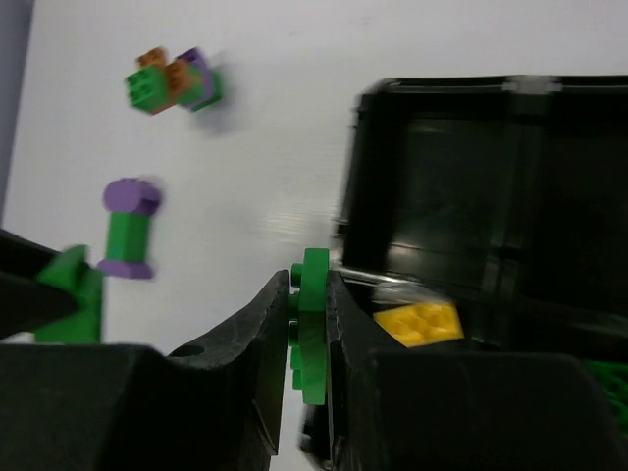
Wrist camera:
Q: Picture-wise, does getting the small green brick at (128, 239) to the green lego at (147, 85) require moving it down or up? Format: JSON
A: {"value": "up"}
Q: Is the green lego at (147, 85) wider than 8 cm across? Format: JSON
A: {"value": false}
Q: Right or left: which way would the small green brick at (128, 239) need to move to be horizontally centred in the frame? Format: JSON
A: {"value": "right"}
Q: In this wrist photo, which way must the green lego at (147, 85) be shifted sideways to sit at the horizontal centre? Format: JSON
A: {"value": "right"}
